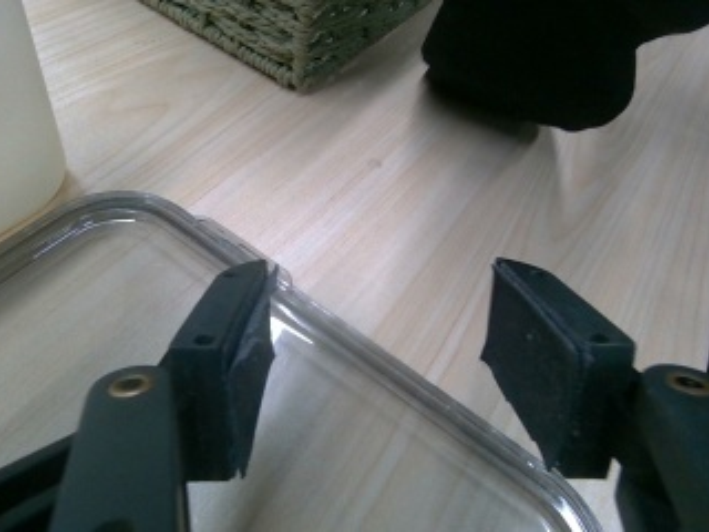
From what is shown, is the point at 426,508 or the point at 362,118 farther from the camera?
the point at 362,118

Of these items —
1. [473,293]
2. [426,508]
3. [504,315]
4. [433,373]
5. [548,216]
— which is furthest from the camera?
[548,216]

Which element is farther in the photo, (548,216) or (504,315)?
(548,216)

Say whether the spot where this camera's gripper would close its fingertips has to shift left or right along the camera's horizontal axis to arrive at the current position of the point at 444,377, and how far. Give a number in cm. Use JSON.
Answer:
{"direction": "right", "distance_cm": 2.3}

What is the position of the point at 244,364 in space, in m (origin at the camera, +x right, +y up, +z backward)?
(-0.018, -0.016, -0.077)

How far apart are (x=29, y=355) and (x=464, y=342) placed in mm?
135

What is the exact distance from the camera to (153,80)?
0.687 feet

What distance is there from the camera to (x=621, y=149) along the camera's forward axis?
25.4cm

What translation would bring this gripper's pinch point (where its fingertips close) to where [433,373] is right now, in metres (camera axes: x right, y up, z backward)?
(0.020, -0.028, -0.044)

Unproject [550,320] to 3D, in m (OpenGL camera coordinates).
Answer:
(0.033, -0.009, -0.081)

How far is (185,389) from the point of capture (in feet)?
0.227

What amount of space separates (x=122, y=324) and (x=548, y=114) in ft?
0.635

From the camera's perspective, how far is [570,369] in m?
0.075

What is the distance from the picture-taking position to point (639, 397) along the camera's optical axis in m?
0.070

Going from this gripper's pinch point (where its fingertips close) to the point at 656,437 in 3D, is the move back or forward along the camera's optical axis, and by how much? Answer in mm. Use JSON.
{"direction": "back", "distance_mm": 49}

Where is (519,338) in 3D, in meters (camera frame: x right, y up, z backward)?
(0.031, -0.014, -0.092)

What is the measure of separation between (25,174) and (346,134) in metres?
0.126

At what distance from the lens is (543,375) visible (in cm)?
8.3

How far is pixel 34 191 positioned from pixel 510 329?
0.150 m

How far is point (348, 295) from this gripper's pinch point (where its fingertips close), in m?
0.055

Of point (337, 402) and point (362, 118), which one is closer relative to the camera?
point (337, 402)

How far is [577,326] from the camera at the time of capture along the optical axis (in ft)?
0.255

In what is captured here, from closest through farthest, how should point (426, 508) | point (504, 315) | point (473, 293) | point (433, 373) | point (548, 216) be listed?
point (504, 315) → point (426, 508) → point (433, 373) → point (473, 293) → point (548, 216)

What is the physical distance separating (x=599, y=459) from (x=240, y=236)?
5.16 inches

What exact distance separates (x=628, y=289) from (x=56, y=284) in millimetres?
210

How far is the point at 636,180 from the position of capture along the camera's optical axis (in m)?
0.241

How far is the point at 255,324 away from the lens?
0.085 m
